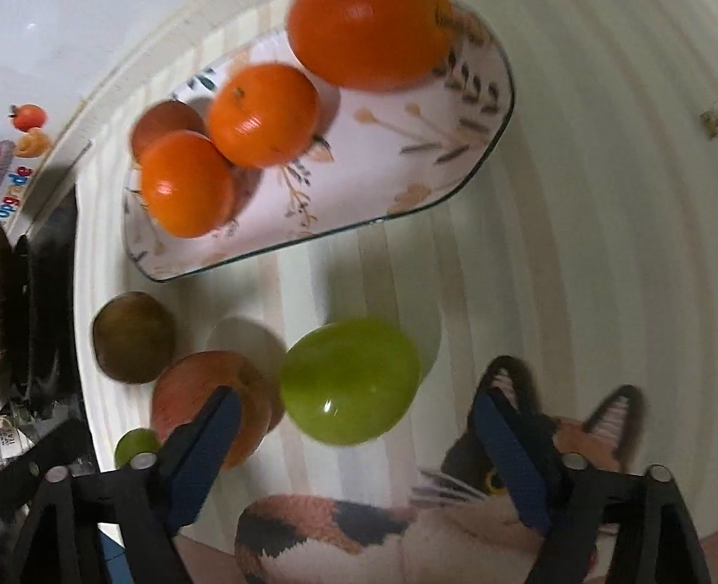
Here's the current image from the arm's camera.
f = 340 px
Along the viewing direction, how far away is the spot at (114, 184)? About 27.7 cm
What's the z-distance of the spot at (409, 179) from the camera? About 15.3 cm
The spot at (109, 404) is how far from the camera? About 26.4 cm
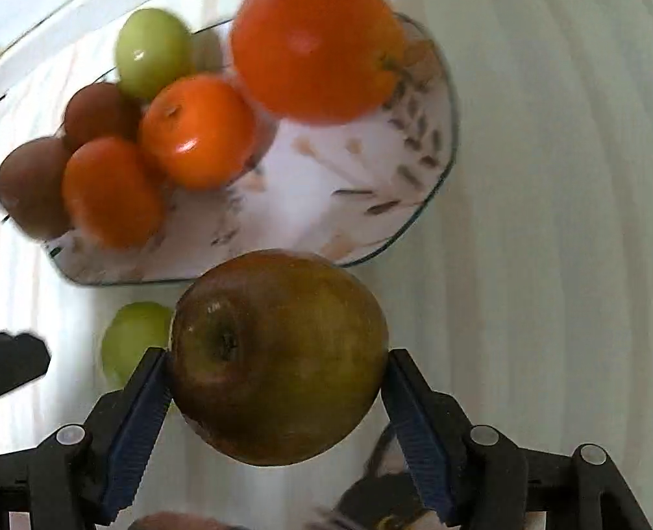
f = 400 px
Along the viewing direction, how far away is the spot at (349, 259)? About 17.0 cm
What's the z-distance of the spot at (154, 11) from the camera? About 17.5 cm
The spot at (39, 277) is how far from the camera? About 26.3 cm
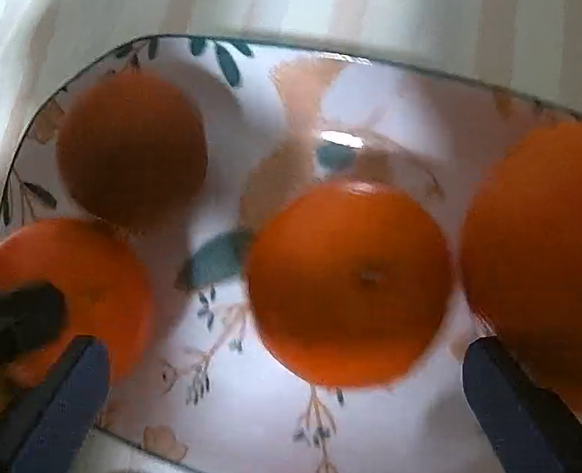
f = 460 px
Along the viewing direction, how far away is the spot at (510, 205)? About 10.4 cm
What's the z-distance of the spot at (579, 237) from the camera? About 8.9 cm
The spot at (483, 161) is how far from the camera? About 15.2 cm
